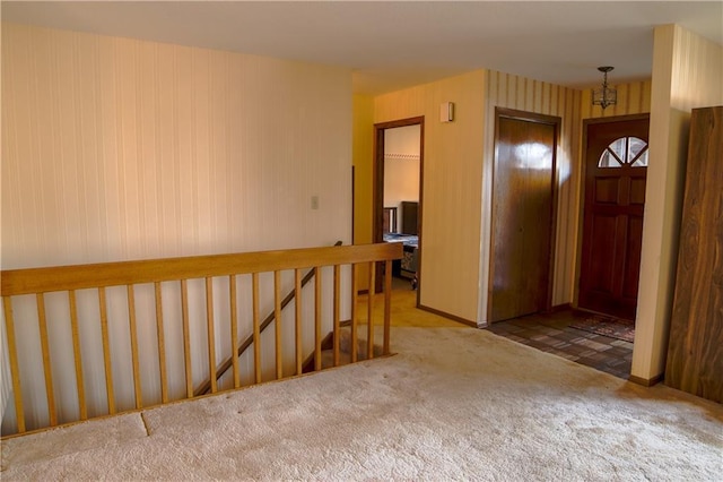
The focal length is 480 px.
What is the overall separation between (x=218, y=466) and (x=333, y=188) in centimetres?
241

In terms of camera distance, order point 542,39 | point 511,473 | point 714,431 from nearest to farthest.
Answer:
point 511,473
point 714,431
point 542,39

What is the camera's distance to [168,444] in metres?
2.33

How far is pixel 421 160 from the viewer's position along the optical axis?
468 centimetres

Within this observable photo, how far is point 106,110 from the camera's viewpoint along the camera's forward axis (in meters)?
3.12

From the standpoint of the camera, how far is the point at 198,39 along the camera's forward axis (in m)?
3.16

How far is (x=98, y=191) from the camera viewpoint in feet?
10.3

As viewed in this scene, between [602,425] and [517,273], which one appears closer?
[602,425]

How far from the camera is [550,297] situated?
4871 mm

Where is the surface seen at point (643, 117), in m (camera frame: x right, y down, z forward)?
(2.54, -1.11, 4.35)

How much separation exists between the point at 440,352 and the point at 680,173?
1970 mm

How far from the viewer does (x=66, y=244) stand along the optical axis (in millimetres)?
3066

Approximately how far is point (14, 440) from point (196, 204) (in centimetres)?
174

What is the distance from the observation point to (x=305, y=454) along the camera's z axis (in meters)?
2.26

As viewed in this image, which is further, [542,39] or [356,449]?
[542,39]

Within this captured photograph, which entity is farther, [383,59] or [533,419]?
[383,59]

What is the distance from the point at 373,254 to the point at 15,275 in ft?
6.63

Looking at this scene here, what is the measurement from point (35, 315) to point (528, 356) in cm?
332

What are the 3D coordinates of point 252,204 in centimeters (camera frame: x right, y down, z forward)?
(-83, -28, 369)

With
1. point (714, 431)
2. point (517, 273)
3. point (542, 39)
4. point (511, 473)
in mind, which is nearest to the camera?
point (511, 473)

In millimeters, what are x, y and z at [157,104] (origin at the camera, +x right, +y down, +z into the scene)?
(-1381, -922, 3270)

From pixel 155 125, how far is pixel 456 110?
2483 millimetres

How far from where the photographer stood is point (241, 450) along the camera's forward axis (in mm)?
2283
